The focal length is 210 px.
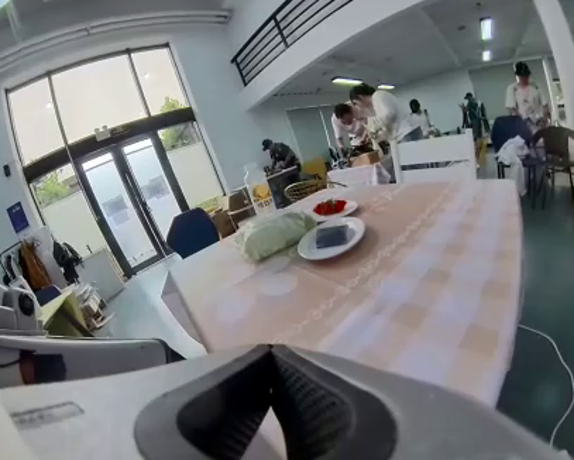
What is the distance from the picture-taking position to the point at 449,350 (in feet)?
0.455

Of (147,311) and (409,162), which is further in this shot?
(147,311)

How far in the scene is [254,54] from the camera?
11.988 feet

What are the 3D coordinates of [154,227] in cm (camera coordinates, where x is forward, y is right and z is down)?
(356.0, -247.1, -5.1)

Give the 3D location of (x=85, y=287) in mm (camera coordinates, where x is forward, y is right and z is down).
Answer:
(2114, -2697, 758)

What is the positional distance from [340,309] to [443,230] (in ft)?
0.742

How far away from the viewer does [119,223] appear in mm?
3164

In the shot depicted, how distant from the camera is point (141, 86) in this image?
10.299 ft

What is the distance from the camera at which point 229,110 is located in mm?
4073

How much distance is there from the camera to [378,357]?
0.528 ft

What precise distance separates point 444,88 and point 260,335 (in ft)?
19.602

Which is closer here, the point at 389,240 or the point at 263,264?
the point at 389,240

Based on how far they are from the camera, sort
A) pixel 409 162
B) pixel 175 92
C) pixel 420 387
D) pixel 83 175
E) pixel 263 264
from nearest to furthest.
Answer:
1. pixel 420 387
2. pixel 263 264
3. pixel 409 162
4. pixel 83 175
5. pixel 175 92

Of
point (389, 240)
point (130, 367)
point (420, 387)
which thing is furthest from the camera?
point (389, 240)

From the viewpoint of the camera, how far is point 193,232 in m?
1.554

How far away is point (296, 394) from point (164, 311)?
242.3 centimetres

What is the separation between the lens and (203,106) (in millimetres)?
3742

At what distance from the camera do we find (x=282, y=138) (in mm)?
4947

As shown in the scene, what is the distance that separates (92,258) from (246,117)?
13.173ft

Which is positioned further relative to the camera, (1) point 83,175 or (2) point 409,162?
(1) point 83,175

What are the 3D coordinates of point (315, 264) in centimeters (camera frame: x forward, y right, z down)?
(34.7, 4.7, 5.7)

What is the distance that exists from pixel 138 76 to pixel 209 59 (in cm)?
150.2

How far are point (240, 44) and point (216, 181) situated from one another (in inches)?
122.33
